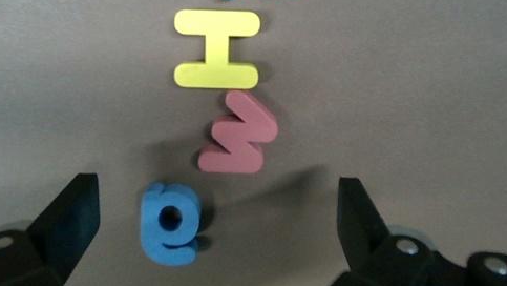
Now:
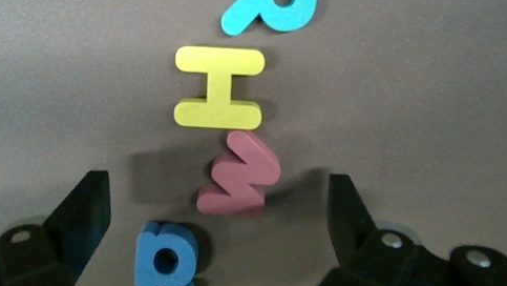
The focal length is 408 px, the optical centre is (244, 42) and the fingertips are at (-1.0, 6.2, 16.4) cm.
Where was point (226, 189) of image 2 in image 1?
[226, 147]
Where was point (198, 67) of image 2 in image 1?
[197, 30]
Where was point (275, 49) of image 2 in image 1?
[270, 12]
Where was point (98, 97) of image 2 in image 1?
[101, 63]
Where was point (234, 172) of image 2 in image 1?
[233, 131]
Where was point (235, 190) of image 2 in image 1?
[235, 148]
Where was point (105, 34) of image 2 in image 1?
[107, 1]
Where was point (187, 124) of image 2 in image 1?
[187, 85]
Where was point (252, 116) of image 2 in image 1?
[249, 75]
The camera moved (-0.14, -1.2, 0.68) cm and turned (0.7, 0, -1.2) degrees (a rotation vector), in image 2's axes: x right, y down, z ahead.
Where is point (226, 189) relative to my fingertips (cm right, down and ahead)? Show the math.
Same point in image 1: (226, 147)
Lens distortion: small
With the camera's turn undone = (226, 147) rotated by (-0.7, 0, 1.2) degrees = (224, 152)
Disparity in y = 152 - 189 = -37 px
Pixels from centre = 152 - 42 = 110 px
Depth = (focal length * move down - pixels from centre * move ahead) / disparity = (408 * (-1.2) - 110 * 0.68) / (-37) = (-489.6 - 74.8) / (-37) = -564.4 / (-37) = 15.3 cm
Right of the camera = (x - centre x) * depth / focal length = (226 - 244) * 15.3 / 408 = -0.7 cm
Down from the camera = (y - centre y) * depth / focal length = (189 - 42) * 15.3 / 408 = 5.5 cm
Offset = (right, down, depth) - fingertips = (-0.7, 5.5, 15.3) - (-1.0, 6.2, 16.4) = (0.3, -0.7, -1.1) cm
Between the fingers? yes
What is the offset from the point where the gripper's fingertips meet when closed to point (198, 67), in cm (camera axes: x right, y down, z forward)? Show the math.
Same point in image 1: (197, 30)
Lens distortion: small
With the camera's turn undone = (197, 30) rotated by (-0.7, 0, 1.2) degrees = (197, 34)
Disparity in y = 34 - 67 = -33 px
Pixels from centre = 34 - 42 = -8 px
Depth = (focal length * move down - pixels from centre * move ahead) / disparity = (408 * (-1.2) - (-8) * 0.68) / (-33) = (-489.6 - (-5.44)) / (-33) = -484.16 / (-33) = 14.7 cm
Right of the camera = (x - centre x) * depth / focal length = (198 - 244) * 14.7 / 408 = -1.7 cm
Down from the camera = (y - centre y) * depth / focal length = (67 - 42) * 14.7 / 408 = 0.9 cm
Offset = (right, down, depth) - fingertips = (-1.7, 0.9, 14.7) - (-1.0, 6.2, 16.4) = (-0.7, -5.3, -1.7) cm
Between the fingers? no
